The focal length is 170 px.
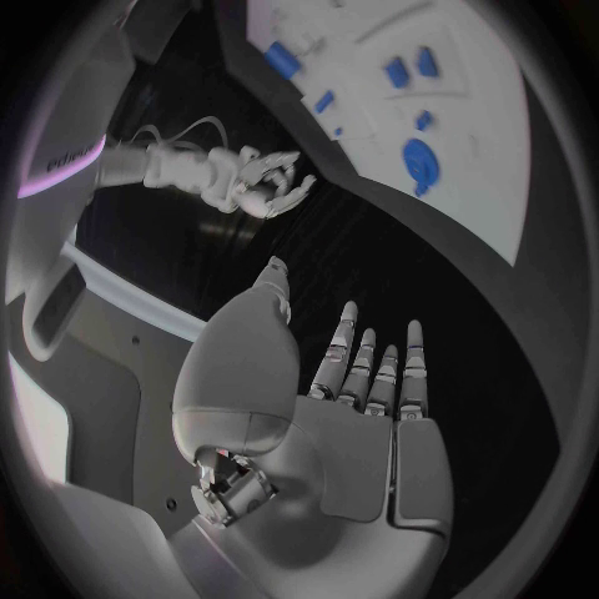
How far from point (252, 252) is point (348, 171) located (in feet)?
3.873

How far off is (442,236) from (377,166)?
0.171 meters

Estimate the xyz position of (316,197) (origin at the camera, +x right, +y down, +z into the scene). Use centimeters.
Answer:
(12.4, -67.3, 127.7)

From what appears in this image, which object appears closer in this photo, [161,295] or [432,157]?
[432,157]

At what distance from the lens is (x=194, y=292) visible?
1388 mm

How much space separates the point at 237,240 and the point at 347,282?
1.007m

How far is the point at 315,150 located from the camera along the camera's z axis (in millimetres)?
495

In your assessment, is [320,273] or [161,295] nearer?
[320,273]

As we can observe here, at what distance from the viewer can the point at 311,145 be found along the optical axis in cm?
48.5

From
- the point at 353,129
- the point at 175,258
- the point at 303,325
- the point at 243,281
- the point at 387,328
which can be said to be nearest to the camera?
the point at 353,129

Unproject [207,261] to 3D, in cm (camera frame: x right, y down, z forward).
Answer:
(-81.4, -26.7, 130.8)

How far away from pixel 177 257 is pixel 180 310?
18.50 inches

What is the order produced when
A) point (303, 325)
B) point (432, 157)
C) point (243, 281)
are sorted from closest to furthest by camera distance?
point (432, 157) < point (303, 325) < point (243, 281)

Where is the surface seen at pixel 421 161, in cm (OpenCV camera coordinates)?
(15.7, -14.5, 15.5)

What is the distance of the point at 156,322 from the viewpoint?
116.5 cm

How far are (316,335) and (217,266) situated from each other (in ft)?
3.486

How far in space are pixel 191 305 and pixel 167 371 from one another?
0.566 m

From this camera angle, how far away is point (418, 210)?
26.5cm

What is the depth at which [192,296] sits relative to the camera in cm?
139.9

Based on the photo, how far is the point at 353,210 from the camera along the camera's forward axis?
2.898ft

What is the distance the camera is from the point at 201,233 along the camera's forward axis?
115.4 cm

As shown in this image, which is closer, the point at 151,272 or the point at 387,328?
the point at 387,328

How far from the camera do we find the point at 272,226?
1398 millimetres
